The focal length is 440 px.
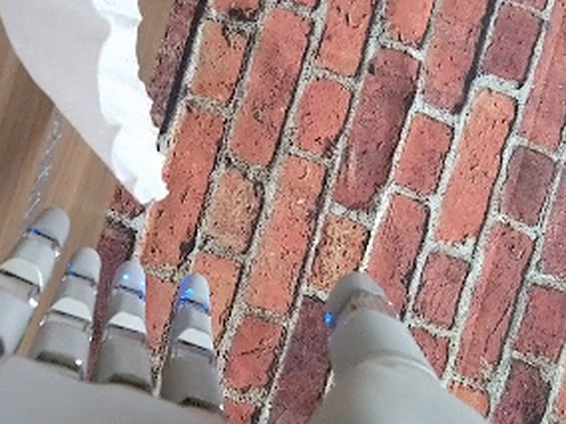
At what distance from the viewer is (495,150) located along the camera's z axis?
63.2 cm

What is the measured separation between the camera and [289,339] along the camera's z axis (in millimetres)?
539

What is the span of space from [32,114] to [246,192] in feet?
1.127

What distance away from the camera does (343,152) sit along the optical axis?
585 millimetres

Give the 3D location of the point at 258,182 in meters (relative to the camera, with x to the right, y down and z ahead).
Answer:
(-0.034, -0.032, 0.555)

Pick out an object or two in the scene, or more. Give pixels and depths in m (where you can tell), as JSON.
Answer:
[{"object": "brick wall", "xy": [497, 144], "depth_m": 0.633}, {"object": "filter", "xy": [78, 44]}]

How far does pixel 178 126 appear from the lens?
541 millimetres

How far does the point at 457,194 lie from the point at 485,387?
0.731ft

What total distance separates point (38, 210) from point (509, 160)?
22.35 inches

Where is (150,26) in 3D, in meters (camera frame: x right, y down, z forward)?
(-0.137, -0.172, 0.458)

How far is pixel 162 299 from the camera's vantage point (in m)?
0.506

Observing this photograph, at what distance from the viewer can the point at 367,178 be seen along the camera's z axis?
1.931ft

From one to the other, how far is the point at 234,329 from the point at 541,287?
0.384 m

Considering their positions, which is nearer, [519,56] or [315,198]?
[315,198]

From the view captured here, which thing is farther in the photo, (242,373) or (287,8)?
(287,8)

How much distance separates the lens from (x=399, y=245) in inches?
23.13

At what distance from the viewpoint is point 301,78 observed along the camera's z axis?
22.97 inches
